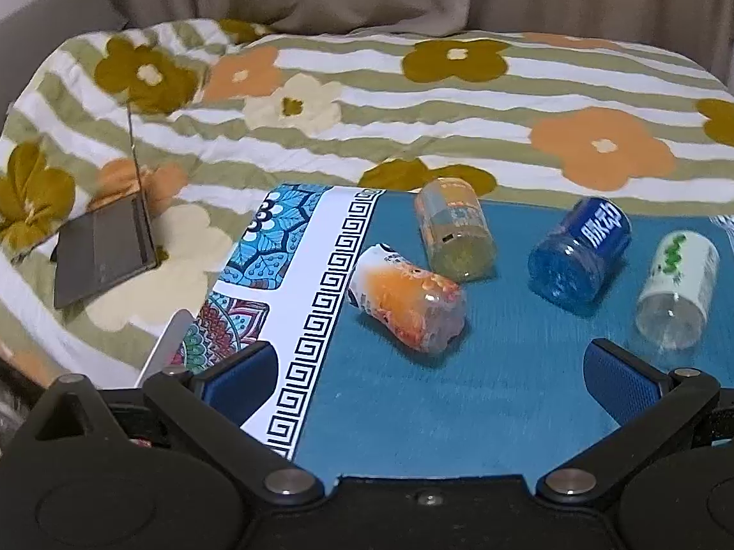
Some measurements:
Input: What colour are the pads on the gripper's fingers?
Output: The pads on the gripper's fingers are dark blue.
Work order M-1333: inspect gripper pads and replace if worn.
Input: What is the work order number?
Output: It is M-1333.
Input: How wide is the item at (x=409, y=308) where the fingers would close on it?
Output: 55 millimeters
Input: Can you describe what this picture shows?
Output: A black two-fingered gripper reaches over a patterned surface with several bottles lying on it, beside a bed with a floral cover.
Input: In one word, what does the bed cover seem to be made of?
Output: Fabric
